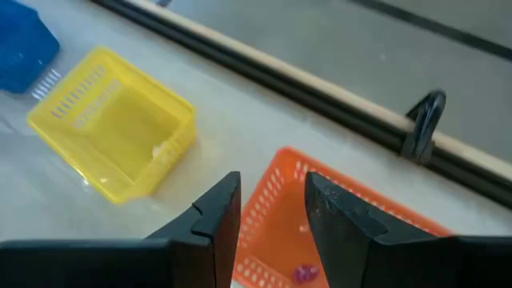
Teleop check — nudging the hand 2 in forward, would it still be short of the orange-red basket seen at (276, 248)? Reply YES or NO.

YES

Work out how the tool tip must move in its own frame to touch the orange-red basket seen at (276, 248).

right: 0.4 in; down: 5.0 in; forward: 4.0 in

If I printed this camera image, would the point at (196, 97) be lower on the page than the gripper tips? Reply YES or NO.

NO

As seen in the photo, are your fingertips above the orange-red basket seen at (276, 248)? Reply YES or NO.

YES

